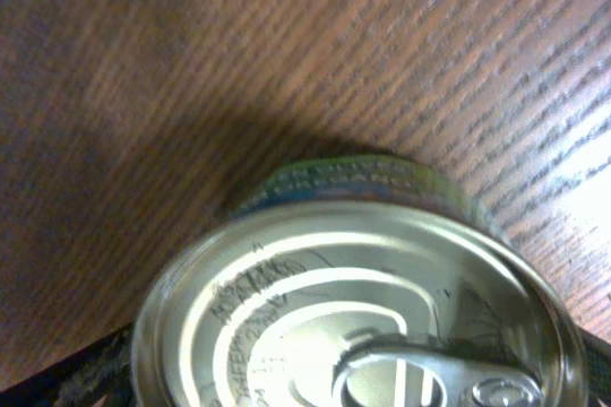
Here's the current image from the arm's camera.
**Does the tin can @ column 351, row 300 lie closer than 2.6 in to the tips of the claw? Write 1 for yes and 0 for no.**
1

